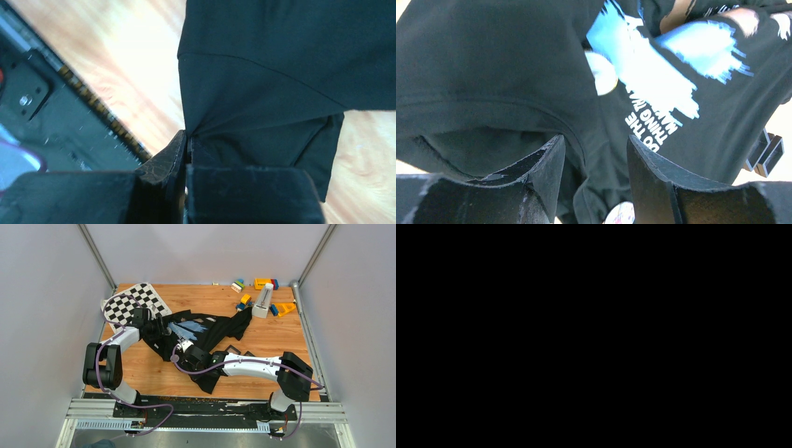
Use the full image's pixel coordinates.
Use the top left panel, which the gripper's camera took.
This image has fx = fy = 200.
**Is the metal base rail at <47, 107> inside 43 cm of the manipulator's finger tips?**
Yes

